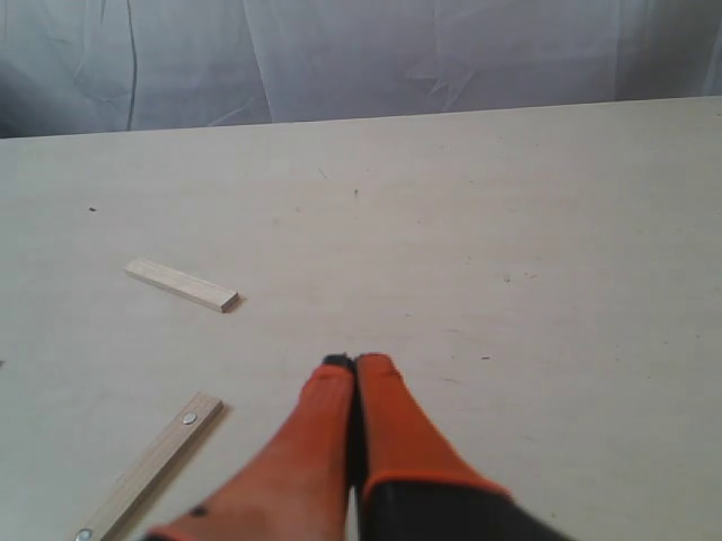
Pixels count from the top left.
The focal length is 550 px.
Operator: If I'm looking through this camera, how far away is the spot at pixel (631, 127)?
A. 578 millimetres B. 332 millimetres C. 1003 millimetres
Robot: A
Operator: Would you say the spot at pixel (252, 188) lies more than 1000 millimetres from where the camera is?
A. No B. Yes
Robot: A
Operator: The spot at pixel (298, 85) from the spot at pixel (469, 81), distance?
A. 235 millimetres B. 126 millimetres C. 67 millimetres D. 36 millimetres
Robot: A
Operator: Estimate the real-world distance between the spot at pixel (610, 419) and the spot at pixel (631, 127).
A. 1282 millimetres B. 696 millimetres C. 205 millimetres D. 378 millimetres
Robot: D
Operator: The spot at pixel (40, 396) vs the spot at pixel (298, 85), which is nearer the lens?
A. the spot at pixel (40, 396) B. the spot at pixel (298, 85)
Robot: A
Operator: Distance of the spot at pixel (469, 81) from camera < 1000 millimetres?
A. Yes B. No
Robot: A
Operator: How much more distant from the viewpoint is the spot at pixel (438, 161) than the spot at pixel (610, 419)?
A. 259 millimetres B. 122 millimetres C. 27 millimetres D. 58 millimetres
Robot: A
